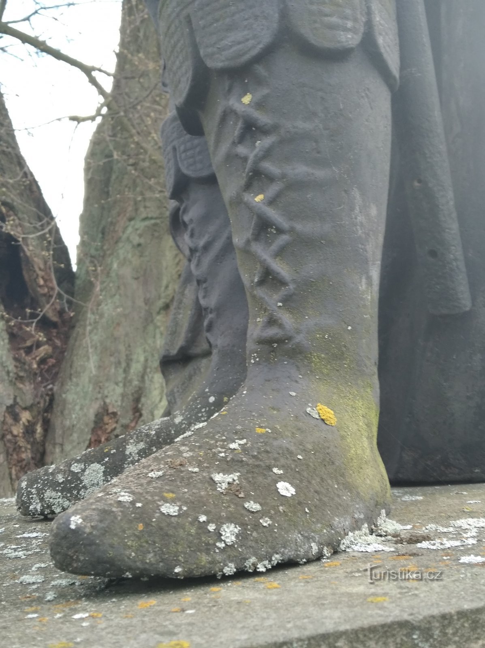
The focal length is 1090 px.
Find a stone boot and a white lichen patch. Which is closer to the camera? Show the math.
Stone boot: pixel (295, 341), depth ≈ 97.1 cm
White lichen patch: pixel (446, 543), depth ≈ 84.5 cm
Compare the depths: 84.5 < 97.1
Closer: white lichen patch
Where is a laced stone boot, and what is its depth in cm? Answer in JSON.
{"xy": [218, 330], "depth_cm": 122.4}
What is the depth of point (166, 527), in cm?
79.0
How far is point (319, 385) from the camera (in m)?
0.961
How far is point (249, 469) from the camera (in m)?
0.855
